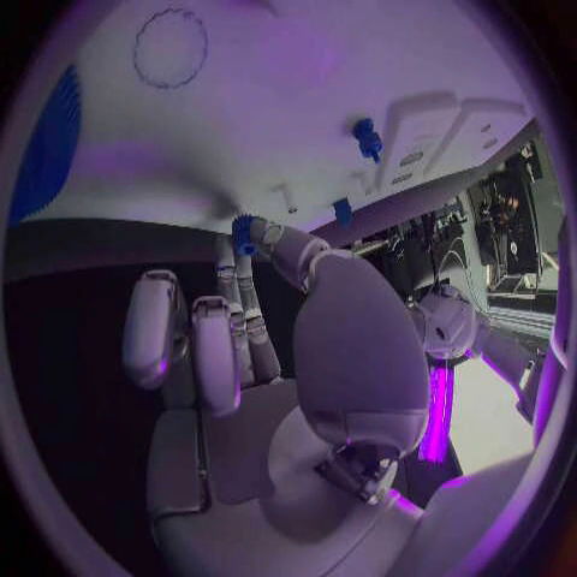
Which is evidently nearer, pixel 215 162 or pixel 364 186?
pixel 215 162

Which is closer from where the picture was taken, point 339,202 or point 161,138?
point 161,138

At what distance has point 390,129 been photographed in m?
0.074

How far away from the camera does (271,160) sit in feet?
0.293

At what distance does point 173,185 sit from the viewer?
0.074m

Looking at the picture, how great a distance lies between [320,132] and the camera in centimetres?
7.7

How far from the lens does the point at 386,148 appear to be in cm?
9.2

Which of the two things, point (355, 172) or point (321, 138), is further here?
point (355, 172)

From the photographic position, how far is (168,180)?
2.69 inches

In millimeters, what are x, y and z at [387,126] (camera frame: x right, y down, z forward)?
(68, -86, 73)

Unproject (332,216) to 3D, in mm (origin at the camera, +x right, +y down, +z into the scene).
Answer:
(74, -88, 234)

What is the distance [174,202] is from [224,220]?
0.053 metres

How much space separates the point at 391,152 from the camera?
0.304 ft

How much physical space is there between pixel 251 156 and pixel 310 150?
0.039 metres

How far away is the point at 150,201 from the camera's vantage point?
0.073 m

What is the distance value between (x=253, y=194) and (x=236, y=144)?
49 millimetres

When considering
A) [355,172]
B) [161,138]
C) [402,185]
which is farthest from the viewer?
[402,185]

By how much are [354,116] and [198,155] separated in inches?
3.41

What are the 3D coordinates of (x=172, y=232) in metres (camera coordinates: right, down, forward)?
(-0.096, -0.039, 0.117)

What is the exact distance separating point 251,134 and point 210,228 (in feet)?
0.307

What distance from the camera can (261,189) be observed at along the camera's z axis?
4.55 inches

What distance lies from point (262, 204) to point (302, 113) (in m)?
0.082

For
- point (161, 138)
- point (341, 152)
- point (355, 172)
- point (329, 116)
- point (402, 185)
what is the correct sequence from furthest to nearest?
point (402, 185) > point (355, 172) > point (341, 152) > point (329, 116) > point (161, 138)
